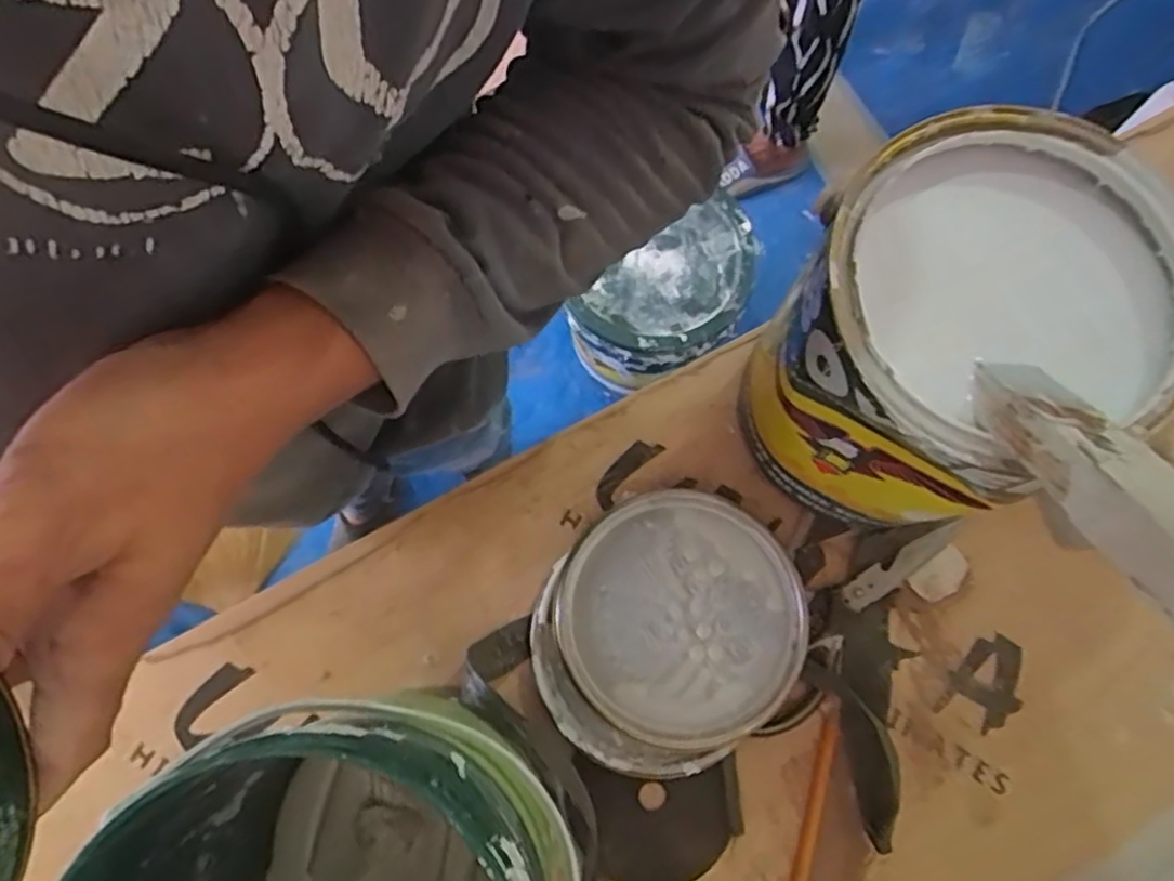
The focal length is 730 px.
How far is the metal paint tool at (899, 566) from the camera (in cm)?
46.9
